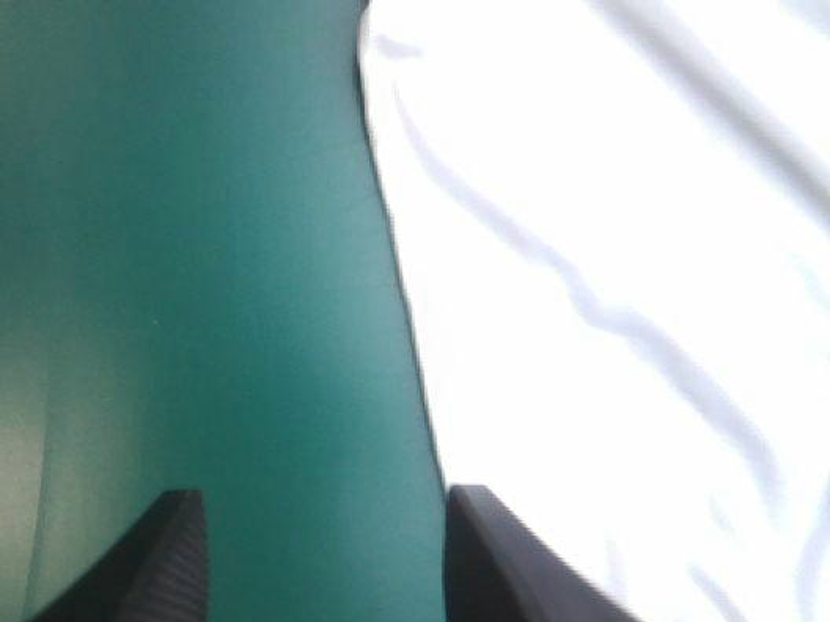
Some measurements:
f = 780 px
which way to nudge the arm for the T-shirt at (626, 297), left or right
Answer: Looks like right.
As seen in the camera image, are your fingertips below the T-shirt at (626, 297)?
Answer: Yes.
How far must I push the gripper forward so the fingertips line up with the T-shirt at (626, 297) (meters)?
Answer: About 0.176 meters along the axis.
